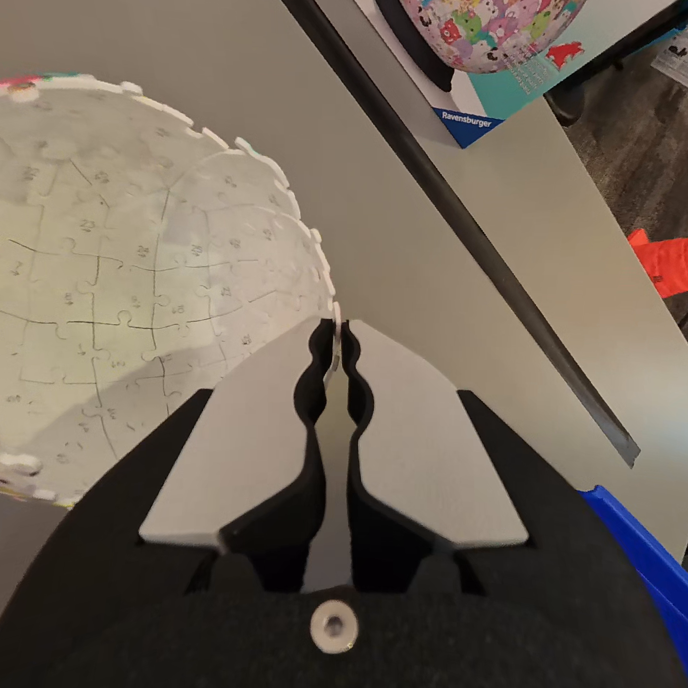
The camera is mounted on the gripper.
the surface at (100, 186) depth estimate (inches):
5
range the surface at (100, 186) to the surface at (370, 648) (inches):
5
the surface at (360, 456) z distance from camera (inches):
3
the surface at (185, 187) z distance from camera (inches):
5
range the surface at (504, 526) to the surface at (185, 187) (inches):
5
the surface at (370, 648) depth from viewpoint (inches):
2
